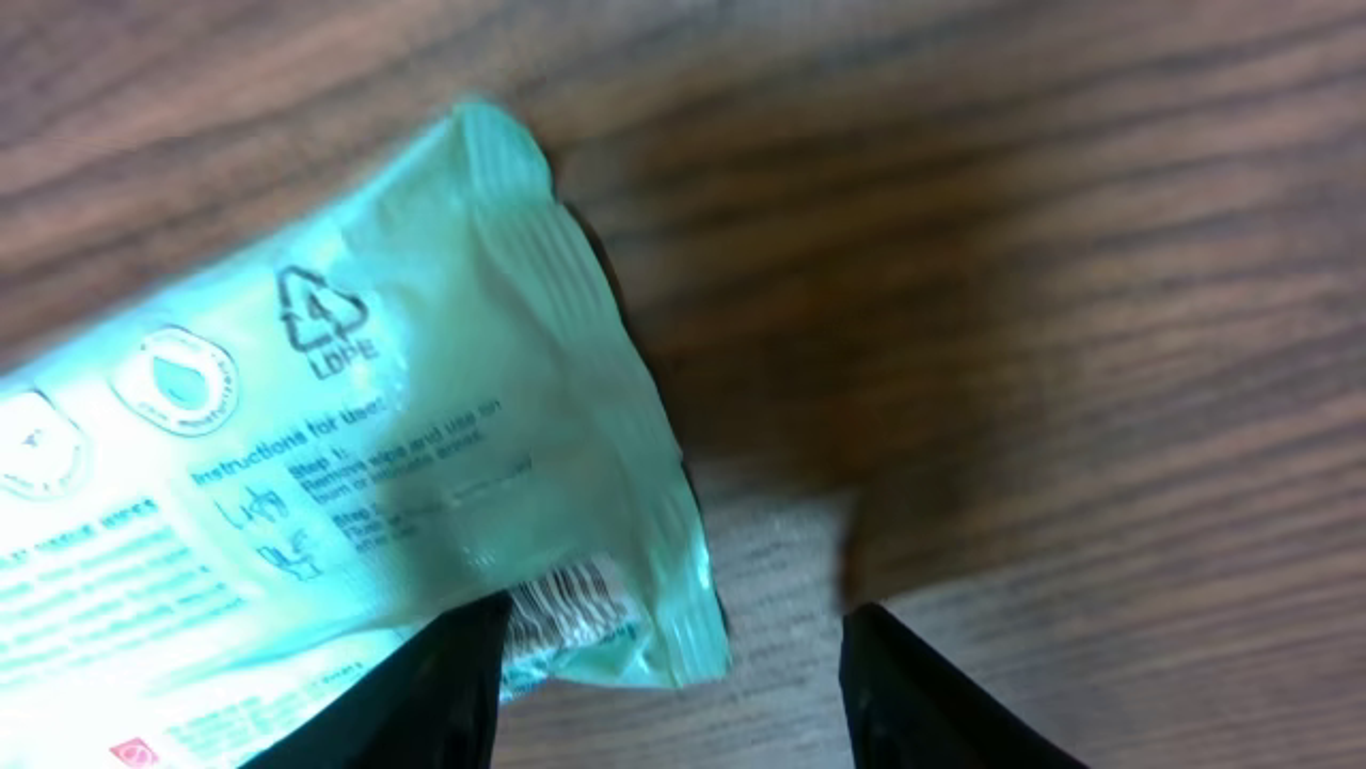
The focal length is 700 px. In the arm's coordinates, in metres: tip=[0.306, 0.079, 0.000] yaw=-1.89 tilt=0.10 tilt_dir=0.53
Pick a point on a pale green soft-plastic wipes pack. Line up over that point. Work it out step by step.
Pale green soft-plastic wipes pack: pixel (348, 441)
Spot straight below the gripper: (679, 603)
Error right in the image ≈ -0.043 m
Error up in the image ≈ 0.026 m
Image right, in the arm's axes = (cos(yaw), sin(yaw)) = (cos(-1.89), sin(-1.89)) = (-0.314, -0.949)
Image up, in the arm's axes = (-sin(yaw), cos(yaw)) = (0.949, -0.314)
Move = error right · image right + error up · image up = -0.043 · (-0.314, -0.949) + 0.026 · (0.949, -0.314) = (0.038, 0.033) m
New position = tip + move = (0.306, 0.079) + (0.038, 0.033) = (0.344, 0.112) m
Distance to move = √(0.038² + 0.033²) = 0.050 m
Lined up to begin with (within 0.02 m)? 0.050 ≥ 0.02, so no
